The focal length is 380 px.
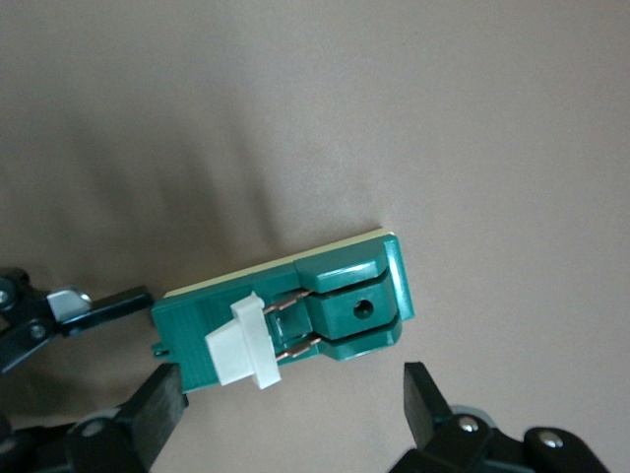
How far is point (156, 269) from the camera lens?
0.630ft

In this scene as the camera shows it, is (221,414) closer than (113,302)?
No

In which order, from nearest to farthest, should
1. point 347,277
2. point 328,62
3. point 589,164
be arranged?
point 347,277 → point 328,62 → point 589,164

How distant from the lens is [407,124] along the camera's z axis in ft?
0.660

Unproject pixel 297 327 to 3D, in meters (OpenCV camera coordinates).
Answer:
(-0.009, 0.041, 0.174)

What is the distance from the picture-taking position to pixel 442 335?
22.2 cm

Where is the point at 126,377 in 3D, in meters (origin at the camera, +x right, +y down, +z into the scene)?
(-0.100, 0.073, 0.197)

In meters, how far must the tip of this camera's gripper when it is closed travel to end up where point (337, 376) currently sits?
0.059

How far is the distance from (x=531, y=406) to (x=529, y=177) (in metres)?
0.143

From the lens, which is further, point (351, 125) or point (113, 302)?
point (351, 125)

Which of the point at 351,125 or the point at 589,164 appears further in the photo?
the point at 589,164

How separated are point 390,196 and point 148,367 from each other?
0.156 meters

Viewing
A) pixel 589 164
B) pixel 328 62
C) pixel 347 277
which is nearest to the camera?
pixel 347 277

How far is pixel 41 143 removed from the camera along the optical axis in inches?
6.95

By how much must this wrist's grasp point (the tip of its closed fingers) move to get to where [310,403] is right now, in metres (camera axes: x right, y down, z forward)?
(0.007, 0.034, 0.052)

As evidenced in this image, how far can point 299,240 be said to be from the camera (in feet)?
0.659

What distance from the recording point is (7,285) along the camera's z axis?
0.147 m

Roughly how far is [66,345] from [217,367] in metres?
0.094

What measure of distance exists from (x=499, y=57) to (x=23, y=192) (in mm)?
250

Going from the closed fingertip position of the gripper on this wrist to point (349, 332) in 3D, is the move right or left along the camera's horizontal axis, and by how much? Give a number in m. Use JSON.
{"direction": "right", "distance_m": 0.025}

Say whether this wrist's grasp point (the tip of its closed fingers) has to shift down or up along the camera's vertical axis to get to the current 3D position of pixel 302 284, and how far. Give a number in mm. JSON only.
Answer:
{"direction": "up", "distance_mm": 39}

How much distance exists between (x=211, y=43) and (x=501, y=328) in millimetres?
223

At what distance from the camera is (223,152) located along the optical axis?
0.621 ft

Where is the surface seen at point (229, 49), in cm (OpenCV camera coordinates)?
(-4.3, -9.1, 18.3)

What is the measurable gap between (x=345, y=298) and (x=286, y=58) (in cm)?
12.0

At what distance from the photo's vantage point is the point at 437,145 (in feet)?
0.673

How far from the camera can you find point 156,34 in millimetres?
177
